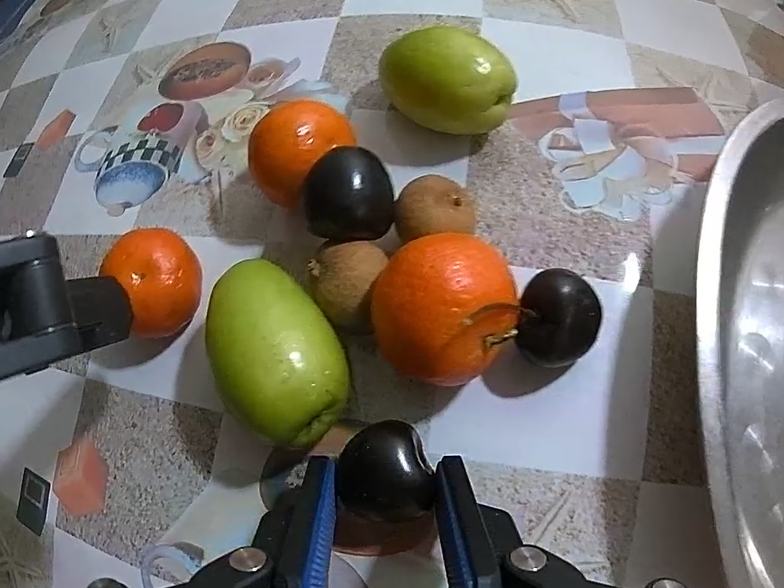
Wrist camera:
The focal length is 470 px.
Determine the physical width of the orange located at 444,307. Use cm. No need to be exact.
4 cm
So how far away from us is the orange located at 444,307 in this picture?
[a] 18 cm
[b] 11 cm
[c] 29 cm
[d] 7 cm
b
